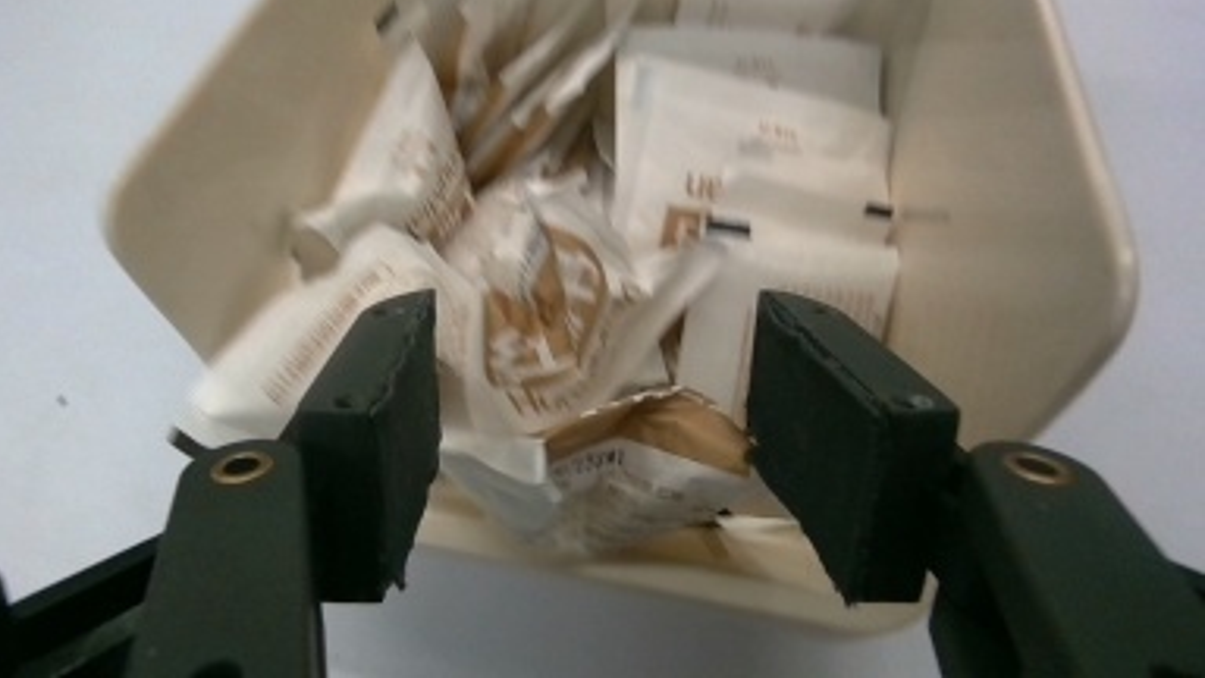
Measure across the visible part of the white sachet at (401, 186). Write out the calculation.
Real size: about 3.1 cm
Opposite edges: (351, 154), (457, 222)
Size in pixels = sqrt((457 - 351)^2 + (222 - 154)^2) = 126 px
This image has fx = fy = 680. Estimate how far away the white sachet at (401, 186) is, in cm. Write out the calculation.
Distance from the camera = focal length * real size / size in pixels = 680 * 3.1 / 126 = 16.7 cm
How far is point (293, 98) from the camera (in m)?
0.14
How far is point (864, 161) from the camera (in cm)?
15.7
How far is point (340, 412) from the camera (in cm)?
7.1
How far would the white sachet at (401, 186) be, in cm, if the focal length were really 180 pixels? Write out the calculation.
Distance from the camera = focal length * real size / size in pixels = 180 * 3.1 / 126 = 4.4 cm
